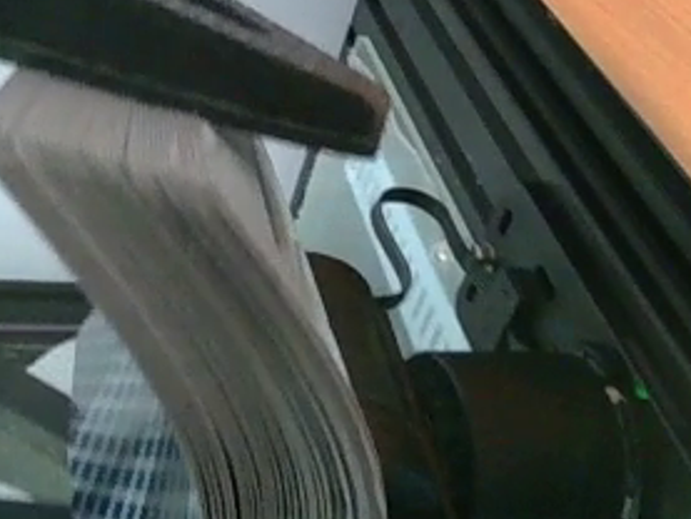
**Question:** what depth is the spot at pixel (188, 243) at
[cm]
**Answer:** about 7.1 centimeters

**Question:** Determine the distance from the spot at pixel (288, 11) to the spot at pixel (500, 101). [cm]
**Answer:** about 18.5 centimeters

**Question:** Can you tell me which is farther away, the spot at pixel (500, 101) or the spot at pixel (288, 11)?
**Answer:** the spot at pixel (288, 11)

